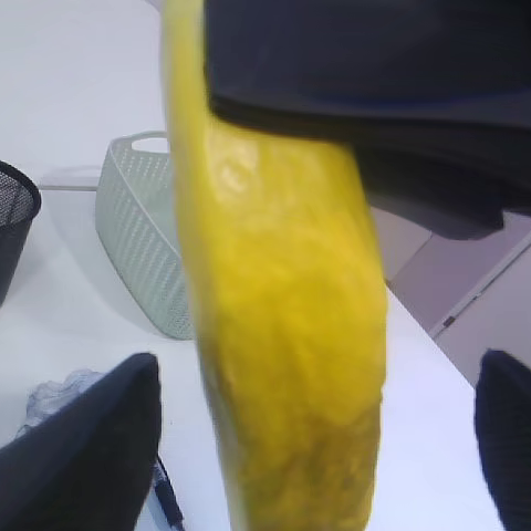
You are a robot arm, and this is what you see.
fingers to the banana located at <288, 333> how far
Roughly is fine. Answer: Around 36 millimetres.
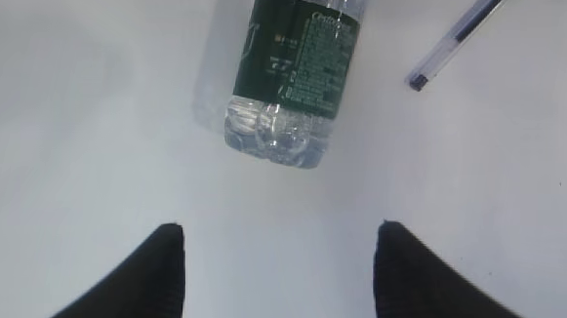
fingers to the pen located at <490, 5> how far
Roughly is fine. Answer: Around 252 millimetres.
